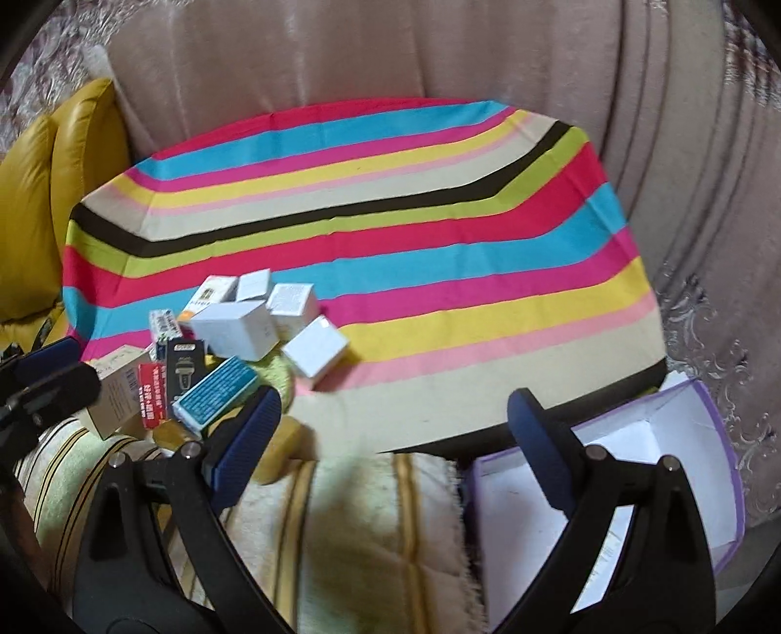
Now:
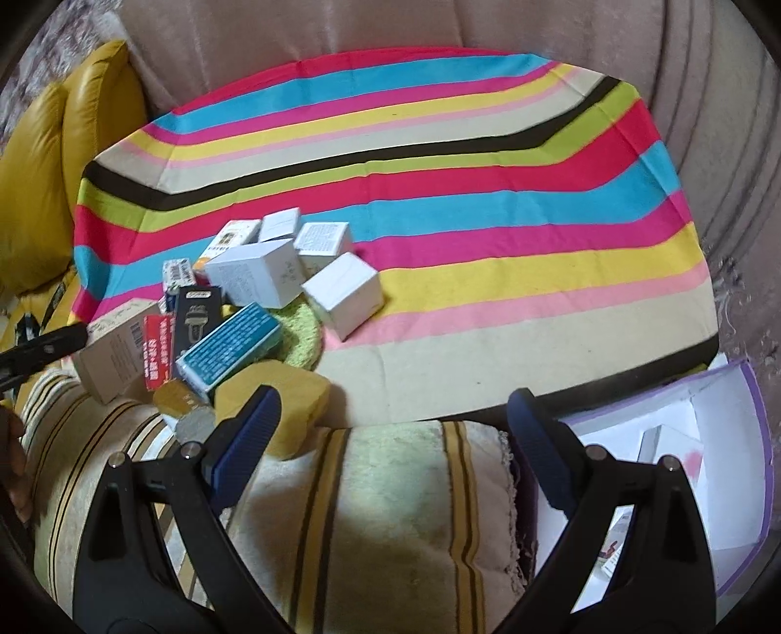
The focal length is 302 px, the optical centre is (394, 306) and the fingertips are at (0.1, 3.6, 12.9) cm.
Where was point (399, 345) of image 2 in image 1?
[358, 391]
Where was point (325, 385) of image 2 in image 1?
[297, 424]
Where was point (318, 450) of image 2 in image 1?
[292, 475]
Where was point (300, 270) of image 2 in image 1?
[273, 328]
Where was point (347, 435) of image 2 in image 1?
[315, 465]
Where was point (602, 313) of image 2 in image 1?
[543, 353]
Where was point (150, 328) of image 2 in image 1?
[144, 375]
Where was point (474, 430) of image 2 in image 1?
[421, 459]
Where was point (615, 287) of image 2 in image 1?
[556, 328]
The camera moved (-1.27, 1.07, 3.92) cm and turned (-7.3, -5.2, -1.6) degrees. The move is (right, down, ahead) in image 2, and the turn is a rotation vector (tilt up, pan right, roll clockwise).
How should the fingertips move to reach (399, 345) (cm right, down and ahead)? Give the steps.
Same point in image 1: (358, 391)
Lens distortion: too large to triangulate
Estimated depth: about 21.1 cm
Right of the camera = (x - centre x) * depth / focal length = (399 - 394) * 21.1 / 302 = 0.3 cm
Down from the camera = (y - centre y) * depth / focal length = (345 - 306) * 21.1 / 302 = 2.7 cm
Offset = (right, down, depth) - fingertips = (0.3, 2.7, 21.1) - (0.1, 3.6, 12.9) = (0.2, -0.9, 8.2) cm
Is that point where the fingertips would close? no
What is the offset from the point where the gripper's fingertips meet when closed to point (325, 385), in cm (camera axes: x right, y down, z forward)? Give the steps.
Same point in image 1: (297, 424)
Lens distortion: small
Without the rotation = (297, 424) rotated by (7.3, 5.2, 1.6) degrees = (327, 377)
Shift in y = 377 - 385 = -8 px, too small to triangulate
Estimated depth: about 16.3 cm
Right of the camera: about -3.9 cm
Down from the camera: about 4.5 cm
Offset = (right, down, depth) - fingertips = (-3.9, 4.5, 16.3) - (0.1, 3.6, 12.9) = (-4.0, 0.9, 3.4) cm
Is that point where the fingertips would close? no
